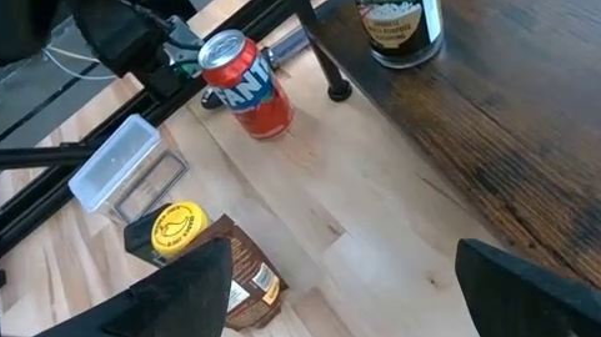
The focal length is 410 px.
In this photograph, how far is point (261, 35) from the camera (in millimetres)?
624

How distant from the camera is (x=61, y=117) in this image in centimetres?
236.2

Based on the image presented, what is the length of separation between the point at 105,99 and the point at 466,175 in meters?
0.64

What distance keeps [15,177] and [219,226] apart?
54.9cm

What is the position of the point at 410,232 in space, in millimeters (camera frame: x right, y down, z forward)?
(102, 60, 371)

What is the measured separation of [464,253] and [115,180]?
17.57 inches

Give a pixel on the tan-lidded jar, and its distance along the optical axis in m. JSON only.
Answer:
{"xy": [397, 10], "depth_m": 0.280}

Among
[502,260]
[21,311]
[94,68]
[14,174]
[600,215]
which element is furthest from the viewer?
[94,68]

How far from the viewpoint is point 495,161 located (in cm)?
25.7

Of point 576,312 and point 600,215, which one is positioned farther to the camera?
point 600,215

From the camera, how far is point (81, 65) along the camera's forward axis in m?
2.58

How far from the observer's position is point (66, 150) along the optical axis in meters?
0.55

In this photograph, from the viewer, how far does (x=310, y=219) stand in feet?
1.38

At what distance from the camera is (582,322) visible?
0.06 metres

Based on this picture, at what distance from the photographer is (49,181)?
0.61 m

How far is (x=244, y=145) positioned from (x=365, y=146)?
16.0cm

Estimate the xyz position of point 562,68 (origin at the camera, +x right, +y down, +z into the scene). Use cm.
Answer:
(18.0, -6.9, 27.4)

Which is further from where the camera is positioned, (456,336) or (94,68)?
(94,68)
